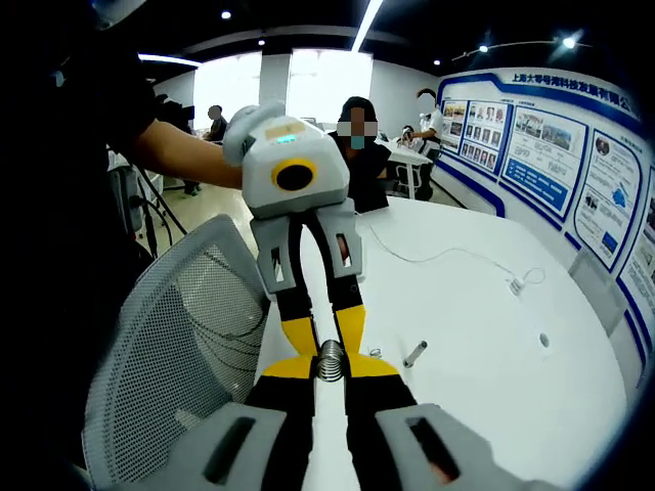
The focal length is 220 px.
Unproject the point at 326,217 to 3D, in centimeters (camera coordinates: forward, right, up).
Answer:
(16.5, -0.3, 2.7)

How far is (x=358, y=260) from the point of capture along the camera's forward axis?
0.511ft

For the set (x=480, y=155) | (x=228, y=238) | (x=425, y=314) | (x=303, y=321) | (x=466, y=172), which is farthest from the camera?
(x=466, y=172)

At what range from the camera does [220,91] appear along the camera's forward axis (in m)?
3.298

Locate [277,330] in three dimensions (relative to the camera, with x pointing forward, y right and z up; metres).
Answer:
(0.310, -0.082, -0.120)

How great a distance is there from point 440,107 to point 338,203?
498.4 centimetres

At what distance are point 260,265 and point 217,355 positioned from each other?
0.204 metres

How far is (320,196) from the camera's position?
0.153 meters

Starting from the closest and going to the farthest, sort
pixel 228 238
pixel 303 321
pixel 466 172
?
pixel 303 321, pixel 228 238, pixel 466 172

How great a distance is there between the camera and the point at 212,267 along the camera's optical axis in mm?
281

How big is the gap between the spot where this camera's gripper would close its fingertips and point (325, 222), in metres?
0.094

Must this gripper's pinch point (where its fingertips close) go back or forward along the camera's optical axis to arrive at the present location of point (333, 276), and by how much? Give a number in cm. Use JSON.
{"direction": "forward", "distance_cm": 2.9}

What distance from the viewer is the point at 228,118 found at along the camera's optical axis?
145.72 inches

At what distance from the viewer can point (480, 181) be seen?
2563 millimetres

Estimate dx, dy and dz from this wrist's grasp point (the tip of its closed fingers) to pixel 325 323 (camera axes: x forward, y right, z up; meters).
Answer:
(0.206, -0.013, -0.052)

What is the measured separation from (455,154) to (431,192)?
1.433 meters

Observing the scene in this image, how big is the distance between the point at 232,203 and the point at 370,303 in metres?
2.590

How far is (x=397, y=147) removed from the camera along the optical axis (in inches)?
95.42

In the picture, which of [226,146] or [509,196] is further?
[509,196]

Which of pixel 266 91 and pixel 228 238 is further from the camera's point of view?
pixel 266 91

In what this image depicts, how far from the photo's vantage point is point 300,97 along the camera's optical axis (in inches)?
141.84

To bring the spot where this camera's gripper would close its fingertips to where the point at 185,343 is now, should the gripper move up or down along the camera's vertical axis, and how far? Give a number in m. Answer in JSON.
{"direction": "down", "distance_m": 0.054}

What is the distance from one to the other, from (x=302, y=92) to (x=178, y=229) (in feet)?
11.918

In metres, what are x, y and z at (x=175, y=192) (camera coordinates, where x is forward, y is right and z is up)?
(2.759, -2.552, 0.981)

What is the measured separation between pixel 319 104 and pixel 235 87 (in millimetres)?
1946

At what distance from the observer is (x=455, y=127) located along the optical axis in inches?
117.85

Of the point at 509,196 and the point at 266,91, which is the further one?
the point at 266,91
